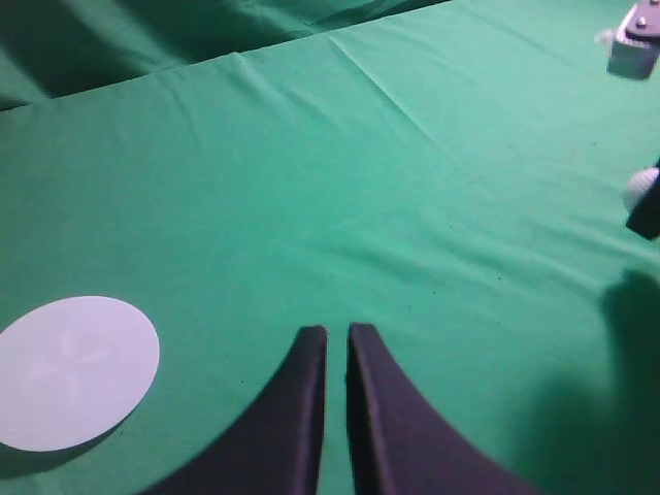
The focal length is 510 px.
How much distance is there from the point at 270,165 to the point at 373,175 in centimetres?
10.4

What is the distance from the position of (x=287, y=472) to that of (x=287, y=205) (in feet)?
1.33

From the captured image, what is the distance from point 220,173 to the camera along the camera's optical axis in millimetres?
502

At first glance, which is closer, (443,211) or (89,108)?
(443,211)

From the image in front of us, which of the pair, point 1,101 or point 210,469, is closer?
point 210,469

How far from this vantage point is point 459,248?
41.8 centimetres

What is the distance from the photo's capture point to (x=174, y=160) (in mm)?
520

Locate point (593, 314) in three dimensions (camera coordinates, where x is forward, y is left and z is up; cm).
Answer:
(36.8, -18.9, -6.0)

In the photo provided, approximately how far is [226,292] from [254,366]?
0.233 feet

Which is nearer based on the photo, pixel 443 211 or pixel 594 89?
pixel 443 211

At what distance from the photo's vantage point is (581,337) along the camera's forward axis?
355 mm

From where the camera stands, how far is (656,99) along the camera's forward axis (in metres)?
0.56

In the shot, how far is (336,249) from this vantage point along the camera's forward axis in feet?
1.39

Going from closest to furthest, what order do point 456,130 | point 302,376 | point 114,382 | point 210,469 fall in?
1. point 210,469
2. point 302,376
3. point 114,382
4. point 456,130

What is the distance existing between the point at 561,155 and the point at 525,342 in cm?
22.6

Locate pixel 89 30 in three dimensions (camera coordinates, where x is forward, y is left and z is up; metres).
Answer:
(0.611, 0.287, 0.239)

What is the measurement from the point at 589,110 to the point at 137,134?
0.49 metres

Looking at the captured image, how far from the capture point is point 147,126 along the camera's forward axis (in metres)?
0.57

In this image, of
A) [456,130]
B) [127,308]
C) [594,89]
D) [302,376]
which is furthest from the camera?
[594,89]

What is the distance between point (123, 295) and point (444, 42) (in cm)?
51.3

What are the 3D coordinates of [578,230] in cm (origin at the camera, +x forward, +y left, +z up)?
(42.5, -20.6, 0.0)

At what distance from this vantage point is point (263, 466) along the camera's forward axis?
0.215ft

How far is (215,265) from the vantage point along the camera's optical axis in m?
0.42
